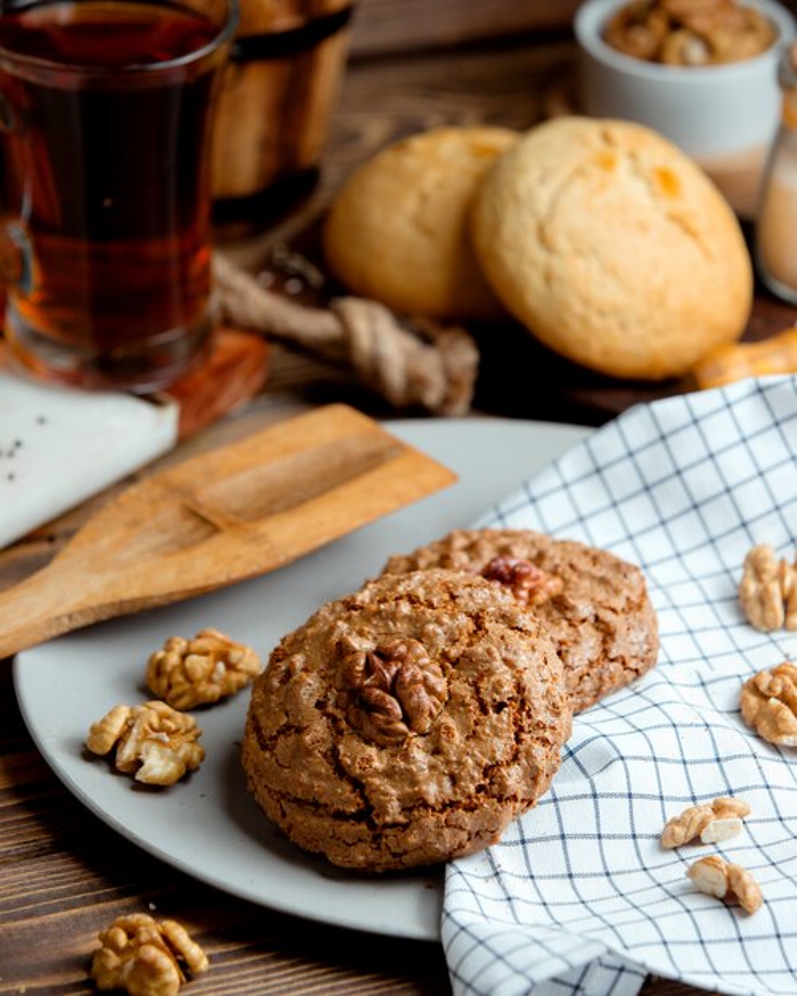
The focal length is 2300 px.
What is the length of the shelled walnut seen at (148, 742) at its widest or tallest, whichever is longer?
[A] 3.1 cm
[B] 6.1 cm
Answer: A
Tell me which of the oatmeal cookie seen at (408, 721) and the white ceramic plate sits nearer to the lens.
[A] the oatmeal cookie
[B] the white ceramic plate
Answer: A
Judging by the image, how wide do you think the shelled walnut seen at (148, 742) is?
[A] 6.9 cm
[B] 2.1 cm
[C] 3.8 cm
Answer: B
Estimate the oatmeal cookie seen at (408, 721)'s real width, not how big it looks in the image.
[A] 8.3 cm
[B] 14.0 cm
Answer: A
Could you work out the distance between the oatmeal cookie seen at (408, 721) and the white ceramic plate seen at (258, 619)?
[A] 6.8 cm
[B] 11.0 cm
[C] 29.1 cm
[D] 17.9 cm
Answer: B
